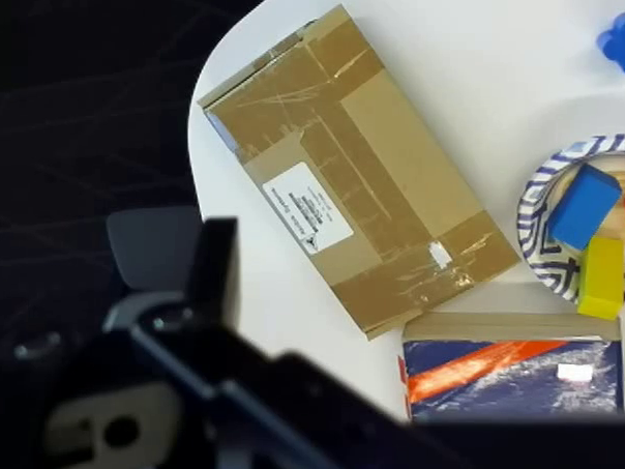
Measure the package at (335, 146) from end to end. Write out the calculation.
True span ~ 25.7 cm
Endpoints: (268, 51), (444, 301)
Apparent span = sqrt((444 - 268)**2 + (301 - 51)**2) = 306 px
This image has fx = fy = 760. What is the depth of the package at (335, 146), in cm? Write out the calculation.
Distance = focal length * true span / apparent span = 760 * 25.7 / 306 = 63.8 cm
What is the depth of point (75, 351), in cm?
10.8
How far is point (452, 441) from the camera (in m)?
0.09
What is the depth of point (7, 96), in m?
1.70
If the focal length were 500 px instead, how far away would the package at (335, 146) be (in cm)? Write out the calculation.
Distance = focal length * true span / apparent span = 500 * 25.7 / 306 = 42.0 cm
